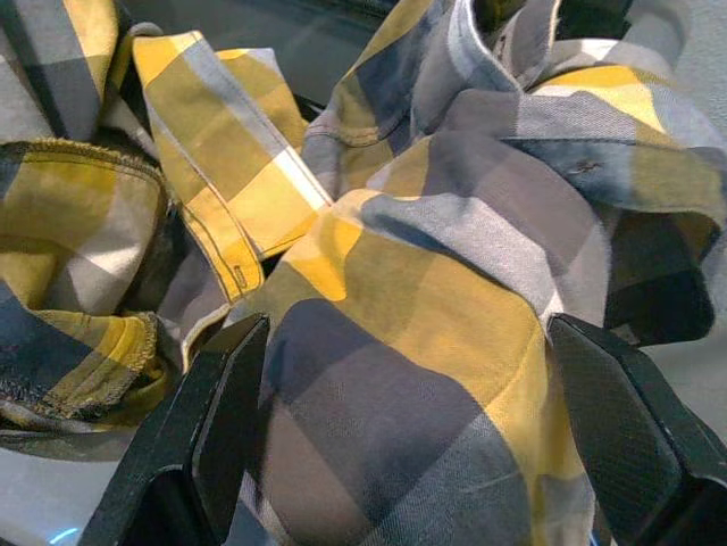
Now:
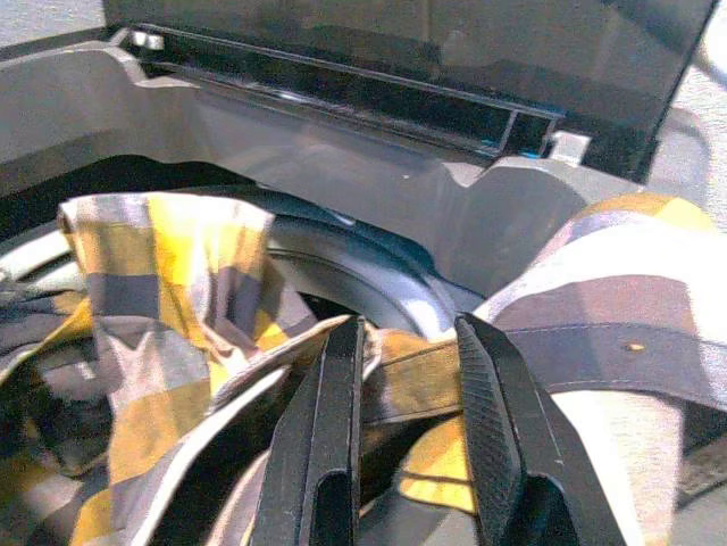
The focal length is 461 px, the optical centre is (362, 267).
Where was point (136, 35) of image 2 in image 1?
out of view
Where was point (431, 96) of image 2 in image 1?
out of view
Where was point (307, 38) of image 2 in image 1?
out of view
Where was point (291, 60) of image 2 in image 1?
out of view
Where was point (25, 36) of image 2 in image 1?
out of view
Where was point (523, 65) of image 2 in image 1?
out of view
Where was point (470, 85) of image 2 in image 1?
out of view
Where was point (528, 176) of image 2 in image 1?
hidden
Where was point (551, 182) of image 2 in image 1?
hidden
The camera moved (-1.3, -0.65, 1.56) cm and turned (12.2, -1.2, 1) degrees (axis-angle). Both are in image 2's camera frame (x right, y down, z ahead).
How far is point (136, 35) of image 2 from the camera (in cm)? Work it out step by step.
Same point in image 1: out of view, so can't triangulate
Depth ≈ 36.3 cm
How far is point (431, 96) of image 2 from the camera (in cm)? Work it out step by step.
Same point in image 1: out of view, so can't triangulate
Depth ≈ 25.7 cm
